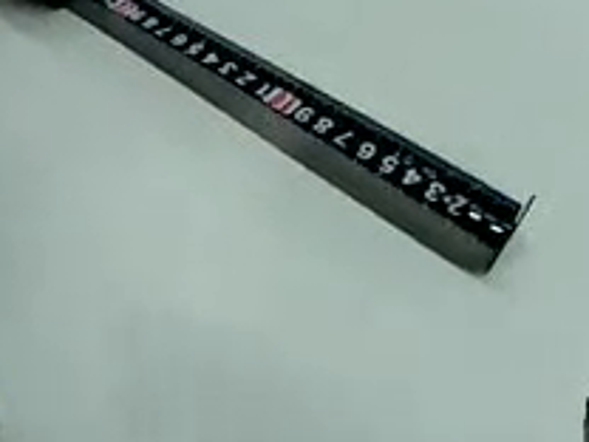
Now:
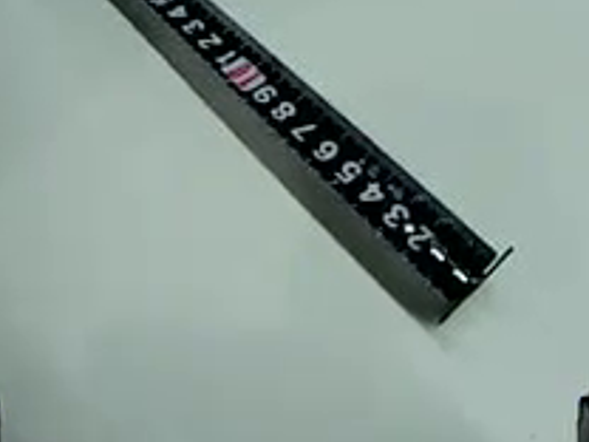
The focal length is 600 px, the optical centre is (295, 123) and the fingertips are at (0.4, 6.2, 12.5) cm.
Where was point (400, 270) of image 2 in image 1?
[449, 234]
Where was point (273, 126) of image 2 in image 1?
[319, 139]
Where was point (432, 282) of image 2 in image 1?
[477, 238]
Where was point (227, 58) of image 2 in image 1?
[264, 89]
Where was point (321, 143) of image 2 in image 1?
[361, 145]
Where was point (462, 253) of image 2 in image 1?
[495, 210]
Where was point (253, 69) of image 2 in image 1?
[289, 95]
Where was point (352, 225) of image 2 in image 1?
[402, 206]
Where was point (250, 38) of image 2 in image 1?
[280, 70]
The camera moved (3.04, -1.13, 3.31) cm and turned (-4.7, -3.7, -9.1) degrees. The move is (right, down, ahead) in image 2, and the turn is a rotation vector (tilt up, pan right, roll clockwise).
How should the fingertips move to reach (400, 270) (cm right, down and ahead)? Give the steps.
Same point in image 1: (449, 234)
Lens distortion: small
Corrected for the turn = (449, 234) rotated by (4.7, 3.7, 9.1) degrees = (473, 211)
Shift in x = 473 - 400 = 73 px
Pixels from centre = 473 - 295 = 178 px
Depth = (focal length · move right - pixels from centre · move ahead) / shift = (600 · 3.04 - 178 · 3.31) / 73 = (1824 - 589.18) / 73 = 1234.82 / 73 = 16.9 cm
Right of the camera ≈ 3.0 cm
Down from the camera ≈ 4.3 cm
Offset = (right, down, depth) - fingertips = (3.0, 4.3, 16.9) - (0.4, 6.2, 12.5) = (2.6, -1.9, 4.4) cm
Is that point where the fingertips would close? no
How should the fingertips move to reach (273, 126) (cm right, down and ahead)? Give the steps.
Same point in image 1: (319, 139)
Lens distortion: small
Corrected for the turn = (319, 139) rotated by (4.7, 3.7, 9.1) degrees = (359, 97)
Shift in x = 359 - 273 = 86 px
Pixels from centre = 359 - 295 = 64 px
Depth = (focal length · move right - pixels from centre · move ahead) / shift = (600 · 3.04 - 64 · 3.31) / 86 = (1824 - 211.84) / 86 = 1612.16 / 86 = 18.7 cm
Right of the camera = (x - centre x) · depth / focal length = (273 - 295) · 18.7 / 600 = -0.7 cm
Down from the camera = (y - centre y) · depth / focal length = (126 - 123) · 18.7 / 600 = 0.1 cm
Offset = (right, down, depth) - fingertips = (-0.7, 0.1, 18.7) - (0.4, 6.2, 12.5) = (-1.1, -6.1, 6.2) cm
Is that point where the fingertips would close? no
